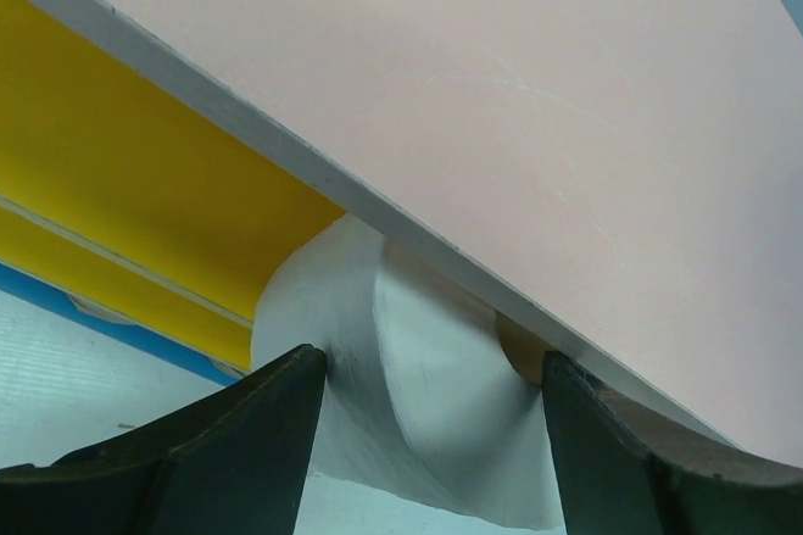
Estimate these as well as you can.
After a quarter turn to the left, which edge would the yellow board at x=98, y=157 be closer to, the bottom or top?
Bottom

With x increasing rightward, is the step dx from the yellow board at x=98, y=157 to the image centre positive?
Yes

